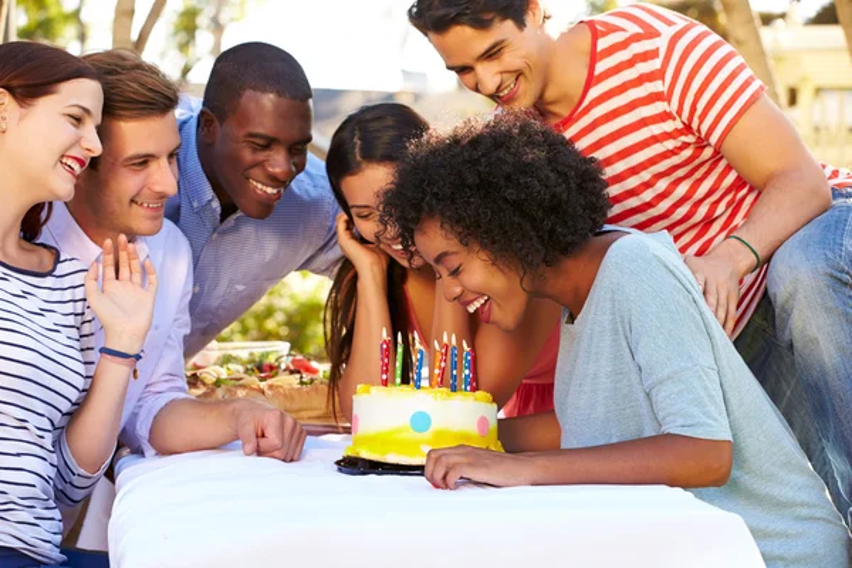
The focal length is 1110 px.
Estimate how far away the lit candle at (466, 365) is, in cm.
336.1
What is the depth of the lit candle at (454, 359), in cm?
325.5
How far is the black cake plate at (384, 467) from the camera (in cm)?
281.6
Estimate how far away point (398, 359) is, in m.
3.281
